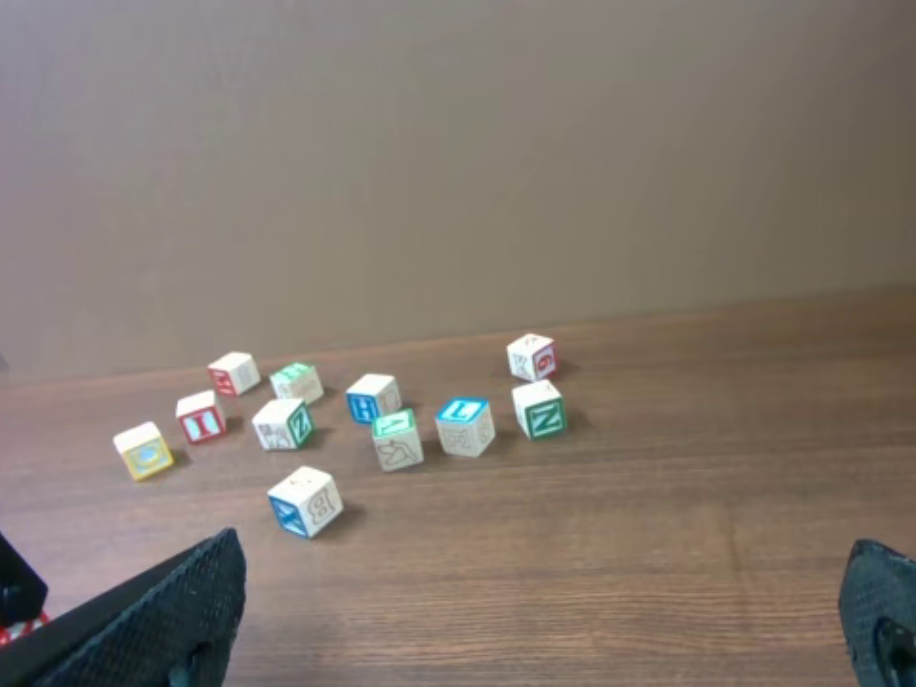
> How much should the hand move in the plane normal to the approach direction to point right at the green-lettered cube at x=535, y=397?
0.3 inches to the left; 6.1 inches down
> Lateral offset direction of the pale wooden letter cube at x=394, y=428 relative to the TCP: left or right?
Left
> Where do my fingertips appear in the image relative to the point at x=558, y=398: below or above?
Below
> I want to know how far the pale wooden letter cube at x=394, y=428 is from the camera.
17.5 inches
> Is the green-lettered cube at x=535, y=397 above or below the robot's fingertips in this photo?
Above
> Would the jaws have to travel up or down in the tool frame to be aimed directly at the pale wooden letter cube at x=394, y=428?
Down
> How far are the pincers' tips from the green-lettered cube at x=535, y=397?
14.1 inches
